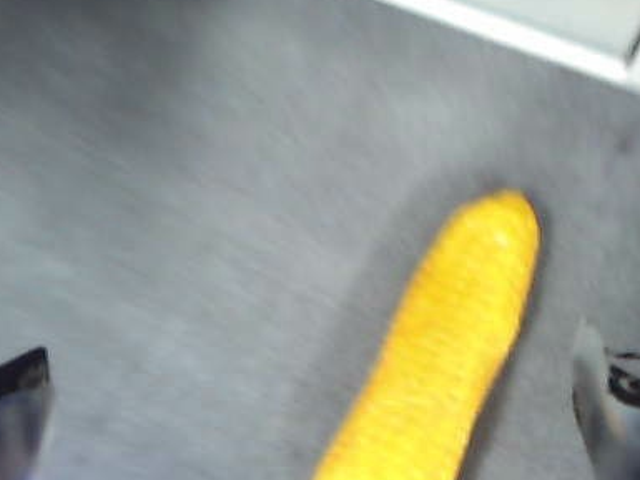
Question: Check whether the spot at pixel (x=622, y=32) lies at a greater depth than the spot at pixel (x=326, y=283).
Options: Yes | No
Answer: No

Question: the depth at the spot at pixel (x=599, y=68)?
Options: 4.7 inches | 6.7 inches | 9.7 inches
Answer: 9.7 inches

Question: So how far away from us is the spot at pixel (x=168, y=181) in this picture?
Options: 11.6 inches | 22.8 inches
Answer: 11.6 inches

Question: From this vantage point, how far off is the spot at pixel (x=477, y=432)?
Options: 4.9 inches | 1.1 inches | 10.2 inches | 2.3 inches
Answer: 10.2 inches

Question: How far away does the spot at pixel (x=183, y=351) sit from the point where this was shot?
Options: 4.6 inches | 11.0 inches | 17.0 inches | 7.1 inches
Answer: 11.0 inches

